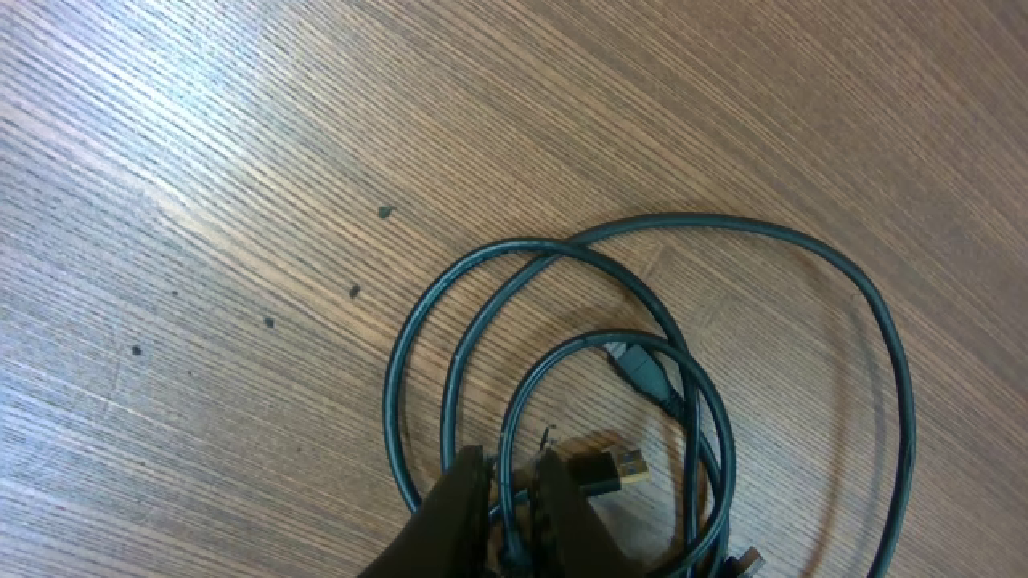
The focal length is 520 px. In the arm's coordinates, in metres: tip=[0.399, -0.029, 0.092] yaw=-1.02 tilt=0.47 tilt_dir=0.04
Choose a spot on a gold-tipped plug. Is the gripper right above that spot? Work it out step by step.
Gold-tipped plug: at (612, 471)
Spot straight below the gripper: (446, 368)
Gap right in the picture ≈ 0.066 m
Gap up in the picture ≈ -0.043 m
Picture right, in the arm's axes = (cos(yaw), sin(yaw)) = (cos(-1.02), sin(-1.02)) = (0.523, -0.852)
Picture up, in the arm's axes = (-sin(yaw), cos(yaw)) = (0.852, 0.523)
Move = gap right × picture right + gap up × picture up = 0.066 × (0.523, -0.852) + (-0.043) × (0.852, 0.523) = (-0.002, -0.079) m
Target = tip + move = (0.399, -0.029) + (-0.002, -0.079) = (0.397, -0.108) m
Distance to move = √((-0.002)² + (-0.079)²) = 0.079 m
Lined up (within 0.02 m)? 0.079 ≥ 0.02, so no
